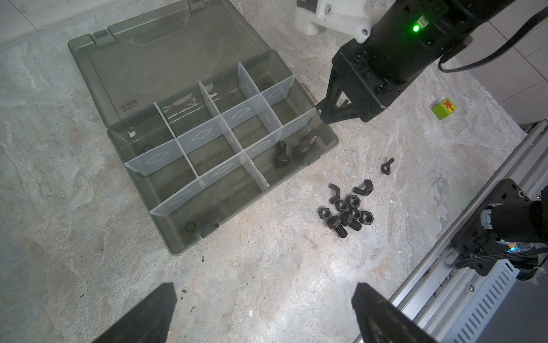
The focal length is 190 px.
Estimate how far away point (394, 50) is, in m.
0.166
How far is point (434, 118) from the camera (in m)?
0.414
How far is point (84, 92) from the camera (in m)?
0.327
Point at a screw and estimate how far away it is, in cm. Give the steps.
Location: (282, 160)
Endpoints: (281, 141), (281, 167)
Size in pixels = 167 - 141 = 26 px
Actual size: about 4.5 cm
Distance = focal length * actual size / size in pixels = 190 * 4.5 / 26 = 32.9 cm
